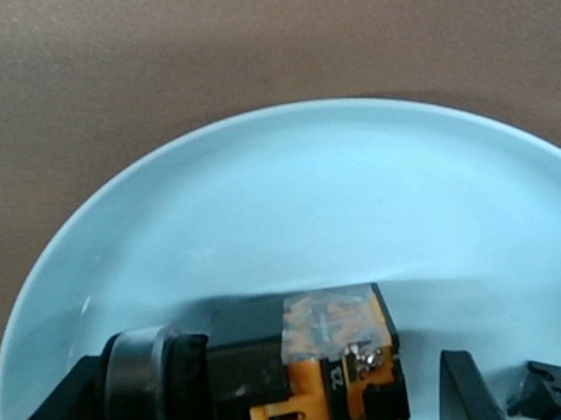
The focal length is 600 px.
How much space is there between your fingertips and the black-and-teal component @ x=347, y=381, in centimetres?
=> Approx. 4 centimetres.
